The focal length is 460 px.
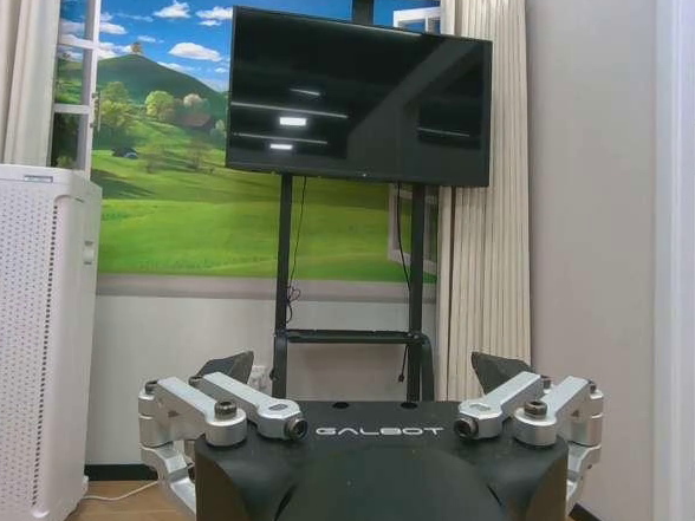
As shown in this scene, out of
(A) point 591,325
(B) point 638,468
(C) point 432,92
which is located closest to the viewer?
(B) point 638,468

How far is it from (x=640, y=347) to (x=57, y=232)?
1.67m

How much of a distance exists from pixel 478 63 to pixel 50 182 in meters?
1.47

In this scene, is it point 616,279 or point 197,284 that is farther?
point 197,284

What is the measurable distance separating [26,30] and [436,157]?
59.19 inches

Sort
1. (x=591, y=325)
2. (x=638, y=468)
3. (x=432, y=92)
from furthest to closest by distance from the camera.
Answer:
1. (x=432, y=92)
2. (x=591, y=325)
3. (x=638, y=468)

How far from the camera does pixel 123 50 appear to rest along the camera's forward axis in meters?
1.74

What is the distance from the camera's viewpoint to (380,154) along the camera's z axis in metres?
1.64

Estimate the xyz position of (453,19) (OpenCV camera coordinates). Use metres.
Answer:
(0.420, -0.959, 1.820)

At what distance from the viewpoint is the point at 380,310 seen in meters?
1.89

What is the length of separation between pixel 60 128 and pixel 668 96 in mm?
2006

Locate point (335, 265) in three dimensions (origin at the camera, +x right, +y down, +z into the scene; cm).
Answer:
(-5.0, 1.9, 186.0)

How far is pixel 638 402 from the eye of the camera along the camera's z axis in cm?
134.5

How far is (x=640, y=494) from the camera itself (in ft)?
4.38

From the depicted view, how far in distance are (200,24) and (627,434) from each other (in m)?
2.06

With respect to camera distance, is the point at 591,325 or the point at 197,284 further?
the point at 197,284

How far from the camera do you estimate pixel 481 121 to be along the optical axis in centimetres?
170.5

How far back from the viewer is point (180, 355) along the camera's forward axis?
1.77 m

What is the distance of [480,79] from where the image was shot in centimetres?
170.4

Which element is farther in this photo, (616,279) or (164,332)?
(164,332)

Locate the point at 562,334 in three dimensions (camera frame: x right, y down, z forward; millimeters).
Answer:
(776, 270, 1680)

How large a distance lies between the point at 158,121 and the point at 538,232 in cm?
153.7

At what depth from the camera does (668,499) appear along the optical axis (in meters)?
1.23
